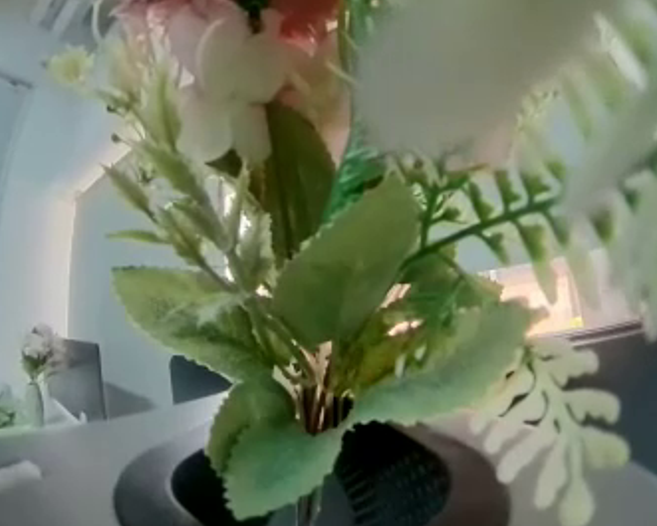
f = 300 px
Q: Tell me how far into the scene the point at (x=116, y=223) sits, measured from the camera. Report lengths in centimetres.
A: The point at (x=116, y=223) has a depth from the camera of 95.6 centimeters.
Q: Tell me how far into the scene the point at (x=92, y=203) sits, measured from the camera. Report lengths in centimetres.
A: The point at (x=92, y=203) has a depth from the camera of 115.1 centimeters.
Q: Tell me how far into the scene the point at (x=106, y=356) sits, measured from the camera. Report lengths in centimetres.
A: The point at (x=106, y=356) has a depth from the camera of 90.3 centimeters.
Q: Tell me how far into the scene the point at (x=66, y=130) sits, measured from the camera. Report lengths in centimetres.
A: The point at (x=66, y=130) has a depth from the camera of 126.5 centimeters.
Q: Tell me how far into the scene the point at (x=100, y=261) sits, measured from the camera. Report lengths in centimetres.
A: The point at (x=100, y=261) has a depth from the camera of 100.4 centimeters.
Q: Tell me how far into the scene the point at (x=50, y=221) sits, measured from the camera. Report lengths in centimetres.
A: The point at (x=50, y=221) has a depth from the camera of 120.2 centimeters.
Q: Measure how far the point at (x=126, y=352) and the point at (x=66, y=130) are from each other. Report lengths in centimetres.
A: Going straight from the point at (x=126, y=352) to the point at (x=66, y=130) covers 139.4 centimeters.
